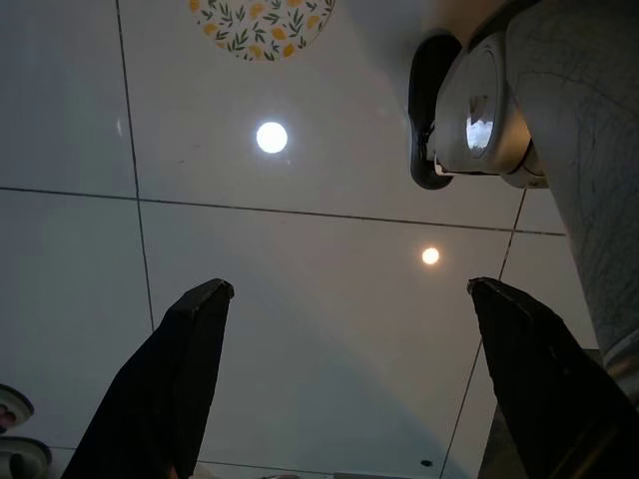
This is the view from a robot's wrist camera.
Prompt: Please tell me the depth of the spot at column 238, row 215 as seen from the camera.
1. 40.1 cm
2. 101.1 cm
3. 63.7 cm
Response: 3. 63.7 cm

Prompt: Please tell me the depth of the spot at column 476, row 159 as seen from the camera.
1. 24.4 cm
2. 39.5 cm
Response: 1. 24.4 cm

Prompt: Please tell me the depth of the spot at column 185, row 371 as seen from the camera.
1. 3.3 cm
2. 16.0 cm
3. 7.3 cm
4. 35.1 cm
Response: 3. 7.3 cm

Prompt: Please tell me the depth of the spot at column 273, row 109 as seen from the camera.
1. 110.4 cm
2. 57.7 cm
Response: 2. 57.7 cm

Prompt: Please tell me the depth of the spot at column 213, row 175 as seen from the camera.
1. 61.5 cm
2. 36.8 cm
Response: 1. 61.5 cm

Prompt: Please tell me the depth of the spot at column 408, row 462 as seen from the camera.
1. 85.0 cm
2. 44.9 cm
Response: 1. 85.0 cm

